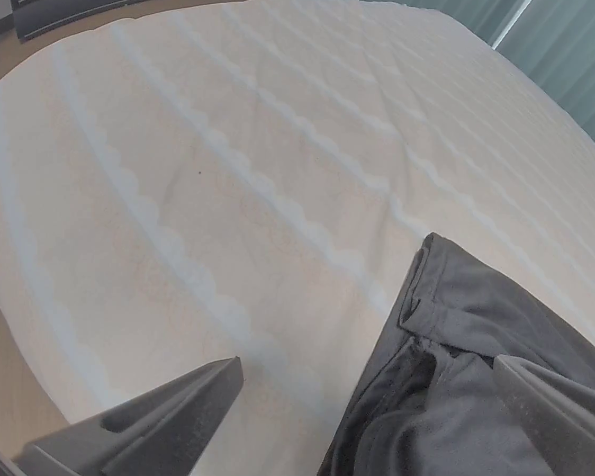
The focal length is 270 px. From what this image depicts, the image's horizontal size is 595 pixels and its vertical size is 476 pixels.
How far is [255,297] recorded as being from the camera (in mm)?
164

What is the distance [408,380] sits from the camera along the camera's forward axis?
139 mm

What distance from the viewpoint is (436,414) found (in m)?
0.13

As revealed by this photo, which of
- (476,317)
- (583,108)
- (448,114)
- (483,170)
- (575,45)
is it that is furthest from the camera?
(583,108)

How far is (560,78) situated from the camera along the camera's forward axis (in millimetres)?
827

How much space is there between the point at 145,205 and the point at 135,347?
0.09m

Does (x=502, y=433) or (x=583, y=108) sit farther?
(x=583, y=108)

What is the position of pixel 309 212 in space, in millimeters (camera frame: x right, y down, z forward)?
(8, -18, 200)

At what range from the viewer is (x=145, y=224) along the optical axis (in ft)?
0.56

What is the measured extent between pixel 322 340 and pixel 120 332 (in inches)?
4.44

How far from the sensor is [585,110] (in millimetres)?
812

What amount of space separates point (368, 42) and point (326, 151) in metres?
0.32

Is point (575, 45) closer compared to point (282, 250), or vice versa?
point (282, 250)

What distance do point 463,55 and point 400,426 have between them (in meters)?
0.82

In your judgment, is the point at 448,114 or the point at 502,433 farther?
the point at 448,114

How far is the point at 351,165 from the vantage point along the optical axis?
234 millimetres

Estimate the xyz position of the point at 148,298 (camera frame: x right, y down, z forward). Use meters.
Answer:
(-0.085, 0.034, 0.150)

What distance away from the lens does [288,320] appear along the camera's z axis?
0.526ft

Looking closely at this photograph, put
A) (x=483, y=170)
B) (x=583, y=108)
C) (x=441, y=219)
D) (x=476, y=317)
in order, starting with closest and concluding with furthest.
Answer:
(x=476, y=317)
(x=441, y=219)
(x=483, y=170)
(x=583, y=108)

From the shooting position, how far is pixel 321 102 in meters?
0.27

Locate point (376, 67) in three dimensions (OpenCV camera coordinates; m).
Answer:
(0.105, -0.252, 0.351)

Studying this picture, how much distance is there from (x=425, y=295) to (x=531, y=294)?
0.479 ft

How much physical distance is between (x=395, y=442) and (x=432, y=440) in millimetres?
26
